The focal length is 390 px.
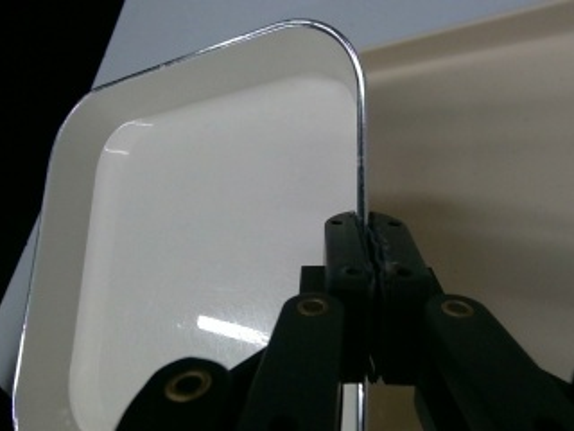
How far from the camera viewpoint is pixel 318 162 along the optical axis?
158 mm

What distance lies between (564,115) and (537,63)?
0.084ft

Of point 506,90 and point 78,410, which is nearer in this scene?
point 506,90

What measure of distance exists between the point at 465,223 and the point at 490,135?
3.7 centimetres

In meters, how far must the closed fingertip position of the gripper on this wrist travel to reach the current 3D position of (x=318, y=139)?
0.063

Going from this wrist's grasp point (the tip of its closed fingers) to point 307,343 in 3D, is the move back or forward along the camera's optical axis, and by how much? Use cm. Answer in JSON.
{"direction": "back", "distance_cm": 5.1}

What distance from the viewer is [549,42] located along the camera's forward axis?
0.456 ft

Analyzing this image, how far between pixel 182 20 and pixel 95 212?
0.840ft

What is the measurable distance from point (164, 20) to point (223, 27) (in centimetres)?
13.5

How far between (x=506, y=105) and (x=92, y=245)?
0.222 meters

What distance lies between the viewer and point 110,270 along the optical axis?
0.731 feet

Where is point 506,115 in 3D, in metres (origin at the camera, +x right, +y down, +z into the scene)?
(0.085, -0.039, 0.144)

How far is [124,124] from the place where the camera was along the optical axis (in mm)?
238

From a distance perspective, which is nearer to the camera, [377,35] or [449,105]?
[449,105]

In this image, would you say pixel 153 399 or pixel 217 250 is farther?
pixel 217 250

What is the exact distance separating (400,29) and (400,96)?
0.153ft

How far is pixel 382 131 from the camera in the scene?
0.598 ft

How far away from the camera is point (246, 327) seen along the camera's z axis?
16.1 centimetres

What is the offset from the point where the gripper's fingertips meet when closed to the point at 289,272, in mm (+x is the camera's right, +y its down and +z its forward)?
(-18, 16, 42)

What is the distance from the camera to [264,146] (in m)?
0.177

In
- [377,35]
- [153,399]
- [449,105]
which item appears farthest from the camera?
[377,35]

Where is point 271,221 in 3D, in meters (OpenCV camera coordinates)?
(-0.006, 0.003, 0.165)

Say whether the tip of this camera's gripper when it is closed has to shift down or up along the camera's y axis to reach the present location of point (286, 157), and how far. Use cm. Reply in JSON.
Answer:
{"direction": "up", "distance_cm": 3.2}

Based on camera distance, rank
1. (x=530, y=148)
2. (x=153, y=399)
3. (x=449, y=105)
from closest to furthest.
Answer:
1. (x=153, y=399)
2. (x=530, y=148)
3. (x=449, y=105)

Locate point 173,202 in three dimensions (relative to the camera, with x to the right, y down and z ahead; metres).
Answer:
(-0.057, -0.007, 0.204)

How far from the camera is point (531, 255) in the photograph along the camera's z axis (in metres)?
0.124

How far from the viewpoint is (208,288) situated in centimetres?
17.5
